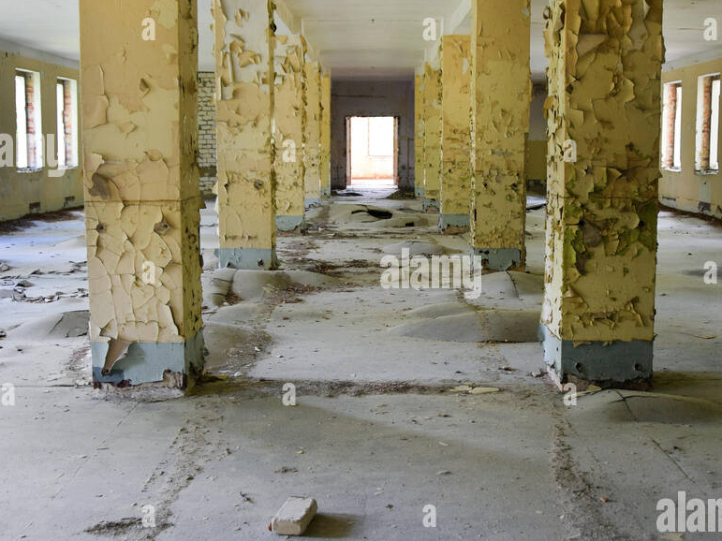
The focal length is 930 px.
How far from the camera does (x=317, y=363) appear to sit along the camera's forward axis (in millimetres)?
6791

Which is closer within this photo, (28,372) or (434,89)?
(28,372)

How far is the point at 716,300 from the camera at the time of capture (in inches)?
365

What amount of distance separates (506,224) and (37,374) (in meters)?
6.51

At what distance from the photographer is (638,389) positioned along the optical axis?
5812 mm

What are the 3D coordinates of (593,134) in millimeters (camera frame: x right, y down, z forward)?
(1474, -863, 5835)

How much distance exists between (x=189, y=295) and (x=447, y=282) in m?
4.99

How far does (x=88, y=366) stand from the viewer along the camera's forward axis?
655 cm

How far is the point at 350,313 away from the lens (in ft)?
29.2

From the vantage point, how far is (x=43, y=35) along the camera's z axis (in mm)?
17273

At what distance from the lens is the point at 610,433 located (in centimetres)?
500

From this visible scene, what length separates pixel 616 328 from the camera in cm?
590

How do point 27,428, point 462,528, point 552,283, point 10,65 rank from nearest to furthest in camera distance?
1. point 462,528
2. point 27,428
3. point 552,283
4. point 10,65

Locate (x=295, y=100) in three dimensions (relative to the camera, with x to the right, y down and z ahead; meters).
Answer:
(-1.05, -2.76, 15.41)

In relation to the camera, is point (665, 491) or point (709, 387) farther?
point (709, 387)

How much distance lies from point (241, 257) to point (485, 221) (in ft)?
9.82

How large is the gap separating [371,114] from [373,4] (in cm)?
1563

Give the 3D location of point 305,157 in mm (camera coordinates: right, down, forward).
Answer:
(-1172, -2427, 20343)

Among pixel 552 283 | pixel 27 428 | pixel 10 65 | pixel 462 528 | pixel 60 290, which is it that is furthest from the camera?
pixel 10 65

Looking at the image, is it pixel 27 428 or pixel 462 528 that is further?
pixel 27 428

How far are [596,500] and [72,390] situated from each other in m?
3.49

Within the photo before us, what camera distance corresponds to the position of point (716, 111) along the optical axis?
19521 mm

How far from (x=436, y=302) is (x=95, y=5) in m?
4.55
